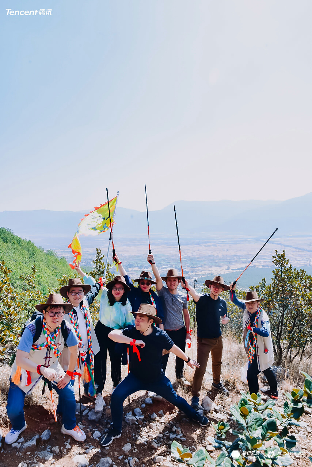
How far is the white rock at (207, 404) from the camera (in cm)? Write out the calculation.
Endpoints: (207, 395), (207, 411)
Real size ≈ 25.8 cm
Apparent size = 411 - 395 = 16 px
Focal length ≈ 270 px
Depth = focal length * real size / apparent size = 270 * 25.8 / 16 = 435.4 cm
